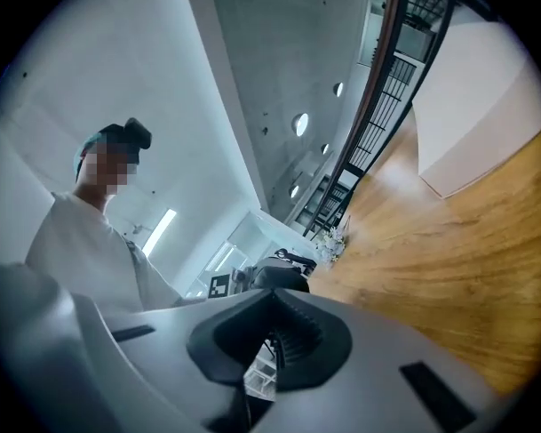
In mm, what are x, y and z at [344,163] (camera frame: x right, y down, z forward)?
(560, -413, 912)

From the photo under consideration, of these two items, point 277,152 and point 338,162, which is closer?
point 338,162

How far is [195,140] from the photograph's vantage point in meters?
2.020

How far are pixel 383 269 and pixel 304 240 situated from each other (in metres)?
2.572

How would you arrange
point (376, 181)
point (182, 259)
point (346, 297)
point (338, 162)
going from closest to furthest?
1. point (346, 297)
2. point (376, 181)
3. point (338, 162)
4. point (182, 259)

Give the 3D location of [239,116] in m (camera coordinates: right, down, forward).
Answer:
(-0.340, -1.084, 1.260)

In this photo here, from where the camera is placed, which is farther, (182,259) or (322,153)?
(322,153)

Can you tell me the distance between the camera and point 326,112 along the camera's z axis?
4.081 metres

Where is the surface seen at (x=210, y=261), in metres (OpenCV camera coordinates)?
(-1.390, 1.046, 2.879)

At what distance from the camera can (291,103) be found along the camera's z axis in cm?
312.8

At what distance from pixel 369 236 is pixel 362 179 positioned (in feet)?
2.230

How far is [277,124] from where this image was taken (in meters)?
3.279

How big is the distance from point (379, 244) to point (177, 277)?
3.838 m

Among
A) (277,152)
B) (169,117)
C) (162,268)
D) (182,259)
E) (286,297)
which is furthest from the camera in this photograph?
(277,152)

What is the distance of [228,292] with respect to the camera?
236 millimetres

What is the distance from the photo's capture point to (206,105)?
1.184 meters

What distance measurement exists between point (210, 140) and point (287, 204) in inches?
159.44

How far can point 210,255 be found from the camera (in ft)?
9.296

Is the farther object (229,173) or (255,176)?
(229,173)

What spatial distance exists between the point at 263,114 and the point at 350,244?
3.439m

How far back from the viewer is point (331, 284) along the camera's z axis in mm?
352

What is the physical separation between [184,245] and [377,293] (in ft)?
11.514

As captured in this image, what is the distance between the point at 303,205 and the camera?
5.568 meters
